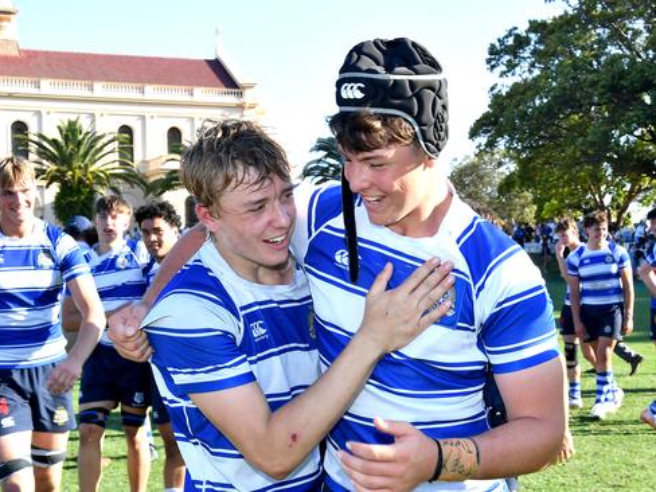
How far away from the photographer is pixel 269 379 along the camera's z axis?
2475 millimetres

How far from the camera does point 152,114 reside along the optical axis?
74.1 metres

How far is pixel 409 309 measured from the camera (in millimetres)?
2125

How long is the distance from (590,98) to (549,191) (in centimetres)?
1377

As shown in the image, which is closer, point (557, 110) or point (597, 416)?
point (597, 416)

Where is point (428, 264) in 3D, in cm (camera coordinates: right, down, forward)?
(25, 4, 216)

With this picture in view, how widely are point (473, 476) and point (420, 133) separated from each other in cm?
86

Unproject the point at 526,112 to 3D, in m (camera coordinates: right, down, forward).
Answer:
(7.68, -5.18, 33.92)

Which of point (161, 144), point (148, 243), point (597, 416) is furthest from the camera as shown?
point (161, 144)

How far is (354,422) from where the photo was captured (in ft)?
7.91

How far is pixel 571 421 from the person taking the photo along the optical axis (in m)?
9.20

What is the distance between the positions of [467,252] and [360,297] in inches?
12.3

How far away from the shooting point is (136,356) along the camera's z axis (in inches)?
103

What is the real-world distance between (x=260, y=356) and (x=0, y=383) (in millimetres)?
3407

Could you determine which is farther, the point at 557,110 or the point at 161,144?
the point at 161,144

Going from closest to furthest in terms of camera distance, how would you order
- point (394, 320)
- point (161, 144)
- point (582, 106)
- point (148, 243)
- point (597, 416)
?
point (394, 320)
point (148, 243)
point (597, 416)
point (582, 106)
point (161, 144)

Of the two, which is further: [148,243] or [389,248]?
[148,243]

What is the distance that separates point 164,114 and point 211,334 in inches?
2926

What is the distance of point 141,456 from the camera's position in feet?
21.3

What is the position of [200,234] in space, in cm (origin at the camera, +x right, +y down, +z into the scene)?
(-50, -4, 344)

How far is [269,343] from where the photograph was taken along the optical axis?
2480 mm

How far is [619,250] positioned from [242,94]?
2733 inches

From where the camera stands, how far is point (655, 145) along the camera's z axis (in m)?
34.4
